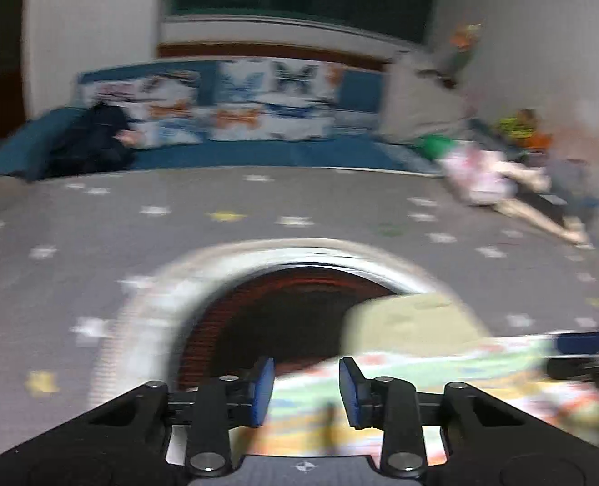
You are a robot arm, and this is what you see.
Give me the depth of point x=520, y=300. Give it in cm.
About 30.8cm from the camera.
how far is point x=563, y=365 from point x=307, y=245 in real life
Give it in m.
Around 0.263m, point to point.
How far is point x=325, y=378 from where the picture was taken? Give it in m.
Around 0.192m.
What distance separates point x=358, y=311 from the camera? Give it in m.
Its depth is about 0.271m.
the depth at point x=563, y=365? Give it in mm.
Approximately 195mm.
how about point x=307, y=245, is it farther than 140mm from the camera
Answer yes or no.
Yes.
